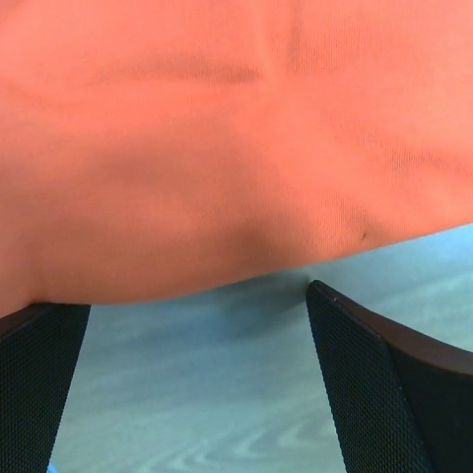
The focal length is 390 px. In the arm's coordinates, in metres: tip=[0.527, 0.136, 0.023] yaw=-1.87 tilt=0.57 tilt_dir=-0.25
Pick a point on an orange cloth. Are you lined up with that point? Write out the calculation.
Orange cloth: at (190, 148)
Going straight down, the gripper lands at: (196, 282)
Gap right in the image ≈ -0.001 m
Gap up in the image ≈ 0.051 m
Image right, in the arm's axes = (cos(yaw), sin(yaw)) = (cos(-1.87), sin(-1.87)) = (-0.295, -0.956)
Image up, in the arm's axes = (-sin(yaw), cos(yaw)) = (0.956, -0.295)
Move = gap right × image right + gap up × image up = -0.001 × (-0.295, -0.956) + 0.051 × (0.956, -0.295) = (0.049, -0.014) m
New position = tip + move = (0.527, 0.136) + (0.049, -0.014) = (0.576, 0.122) m
Length of the move = √(0.049² + (-0.014)²) = 0.051 m
Lined up (within 0.02 m)? 0.051 ≥ 0.02, so no
